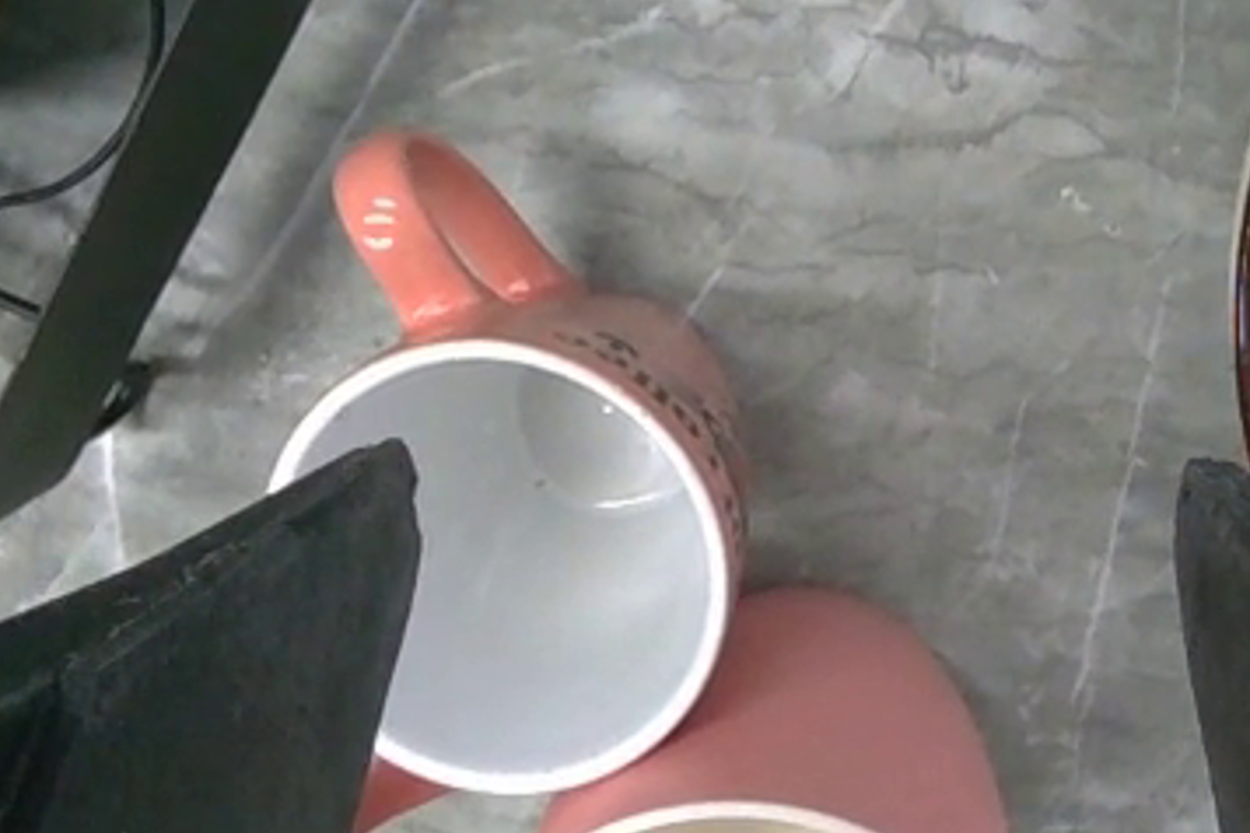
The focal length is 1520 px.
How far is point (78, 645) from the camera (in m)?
0.09
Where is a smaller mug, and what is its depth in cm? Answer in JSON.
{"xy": [596, 369], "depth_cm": 21.4}
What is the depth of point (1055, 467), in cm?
30.2
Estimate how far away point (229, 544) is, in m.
0.11
